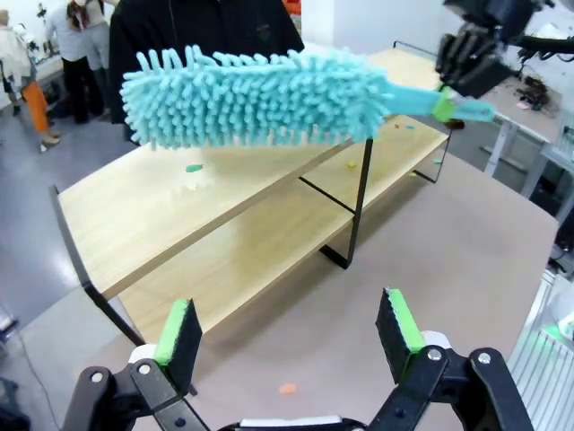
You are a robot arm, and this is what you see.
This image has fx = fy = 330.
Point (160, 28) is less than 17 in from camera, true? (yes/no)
no
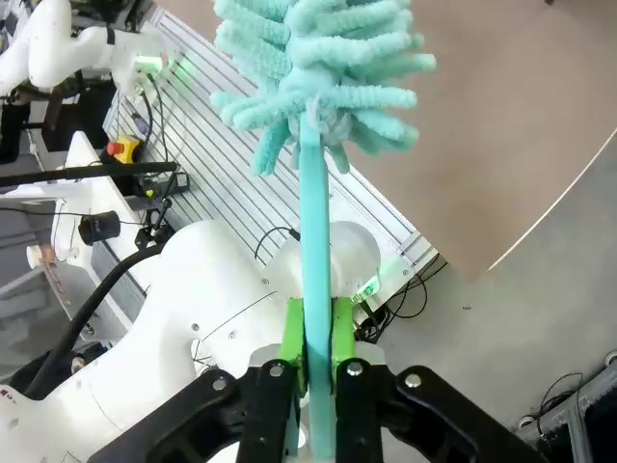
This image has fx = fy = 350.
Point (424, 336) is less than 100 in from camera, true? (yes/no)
yes
